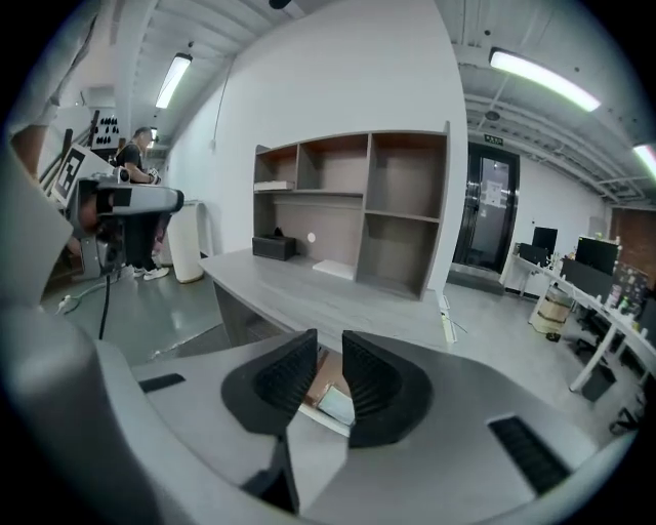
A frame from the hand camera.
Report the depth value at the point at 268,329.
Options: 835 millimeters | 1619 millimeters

835 millimeters

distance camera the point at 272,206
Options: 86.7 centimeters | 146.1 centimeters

86.7 centimeters

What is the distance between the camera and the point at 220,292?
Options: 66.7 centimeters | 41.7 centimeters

66.7 centimeters

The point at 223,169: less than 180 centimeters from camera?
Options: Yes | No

Yes

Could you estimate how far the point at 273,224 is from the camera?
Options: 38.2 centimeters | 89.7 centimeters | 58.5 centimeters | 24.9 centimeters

89.7 centimeters

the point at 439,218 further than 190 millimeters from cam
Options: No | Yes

Yes

